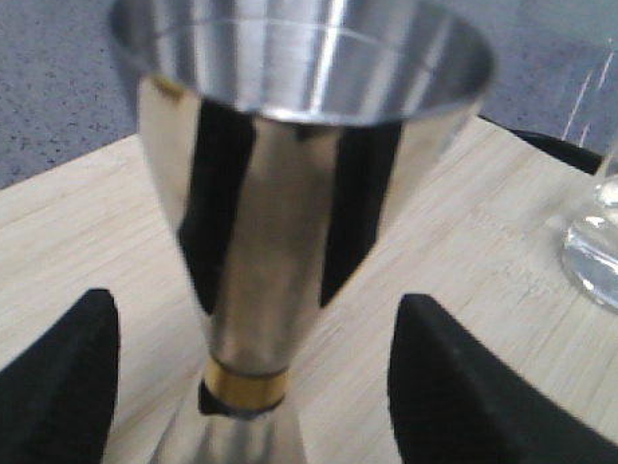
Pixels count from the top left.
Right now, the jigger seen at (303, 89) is 45 millimeters from the gripper tips.
